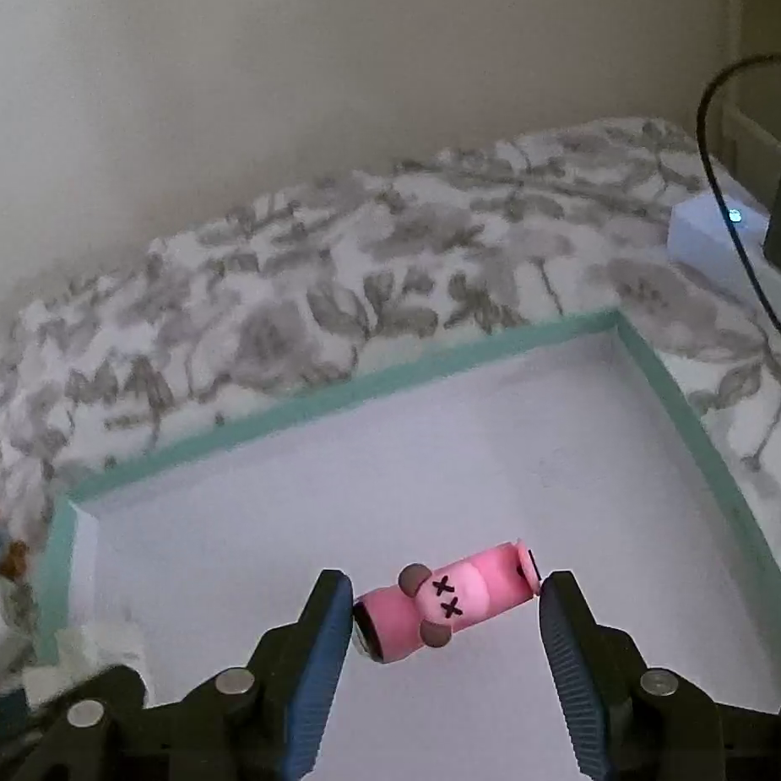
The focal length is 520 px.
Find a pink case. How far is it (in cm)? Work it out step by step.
Position in the image: (474, 588)
Edges: (361, 634), (535, 565)
Size in the image = sqrt((535 - 361)^2 + (634 - 565)^2) = 187 px
True size: about 4.3 cm
Depth = focal length * true size / size in the image = 520 * 4.3 / 187 = 12.0 cm
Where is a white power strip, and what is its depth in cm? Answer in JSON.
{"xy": [700, 241], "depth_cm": 24.7}
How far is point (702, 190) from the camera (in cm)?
30.7
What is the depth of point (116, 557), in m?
0.224
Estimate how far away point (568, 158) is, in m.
0.351
